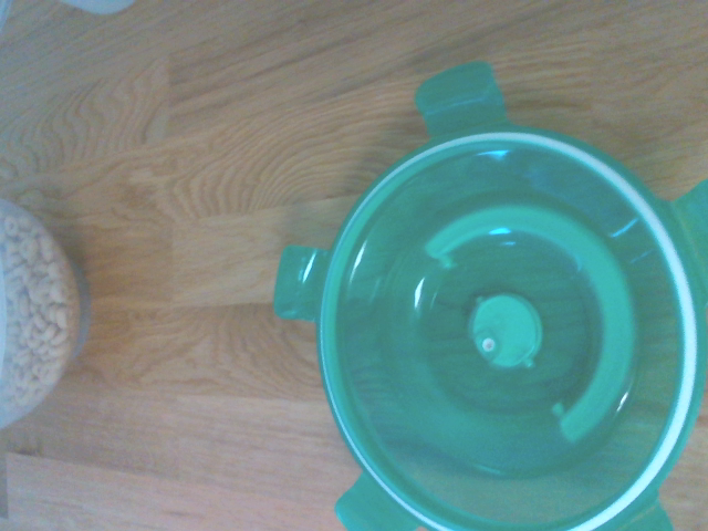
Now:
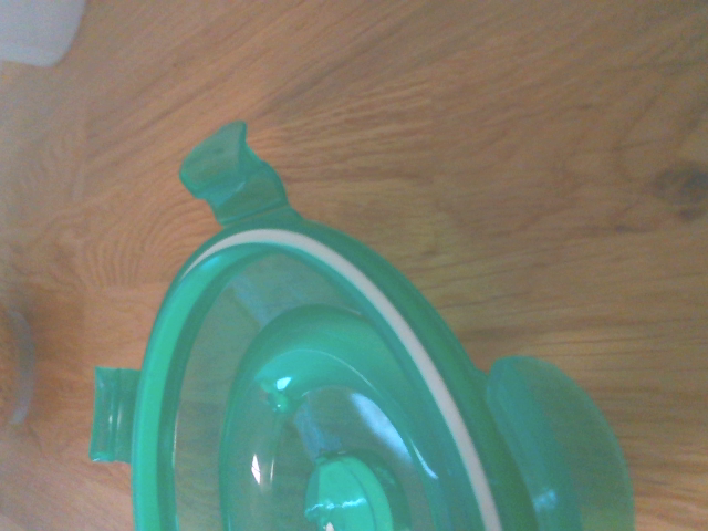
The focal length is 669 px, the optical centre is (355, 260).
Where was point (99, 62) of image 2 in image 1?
[189, 17]
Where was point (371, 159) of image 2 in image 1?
[532, 95]
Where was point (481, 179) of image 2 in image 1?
[635, 105]
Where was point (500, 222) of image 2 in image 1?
[650, 132]
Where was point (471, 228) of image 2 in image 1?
[625, 138]
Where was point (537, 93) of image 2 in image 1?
[681, 49]
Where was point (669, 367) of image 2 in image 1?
out of view
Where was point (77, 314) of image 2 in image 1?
[161, 245]
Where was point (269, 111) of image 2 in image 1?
[421, 61]
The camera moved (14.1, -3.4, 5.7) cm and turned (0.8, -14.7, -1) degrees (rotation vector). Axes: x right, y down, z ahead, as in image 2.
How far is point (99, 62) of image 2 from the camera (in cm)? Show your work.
Same point in image 1: (189, 17)
Lens distortion: small
Corrected for the turn = (189, 17) rotated by (-0.8, 14.7, 1) degrees = (368, 33)
Shift in x = 368 - 99 = 269 px
Pixels from centre = 368 - 355 = 13 px
Depth = (focal length × move right - pixels from centre × move ahead) / shift = (669 × 14.1 - 13 × 5.7) / 269 = (9432.9 - 74.1) / 269 = 9358.8 / 269 = 34.8 cm
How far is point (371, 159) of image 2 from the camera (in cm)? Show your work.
Same point in image 1: (532, 95)
Lens distortion: small
Corrected for the turn = (532, 95) rotated by (-0.8, 14.7, 1) degrees = (736, 92)
Shift in x = 736 - 371 = 365 px
Pixels from centre = 736 - 355 = 381 px
Depth = (focal length × move right - pixels from centre × move ahead) / shift = (669 × 14.1 - 381 × 5.7) / 365 = (9432.9 - 2171.7) / 365 = 7261.2 / 365 = 19.9 cm
